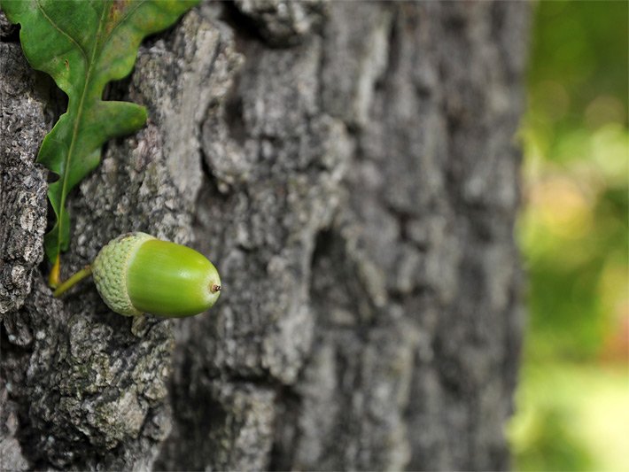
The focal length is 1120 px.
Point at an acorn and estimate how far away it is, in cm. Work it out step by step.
Pixel: (152, 278)
Opposite edges: (73, 276), (220, 285)
Size in pixels = √((220 − 73)² + (285 − 276)²) = 147 px
Real size ≈ 2.8 cm
Distance from the camera = focal length × real size / size in pixels = 1120 × 2.8 / 147 = 21.3 cm
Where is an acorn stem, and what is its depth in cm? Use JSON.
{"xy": [73, 281], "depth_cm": 22.6}
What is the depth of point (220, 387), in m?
0.27
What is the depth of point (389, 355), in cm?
29.2
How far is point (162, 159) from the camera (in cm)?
23.5
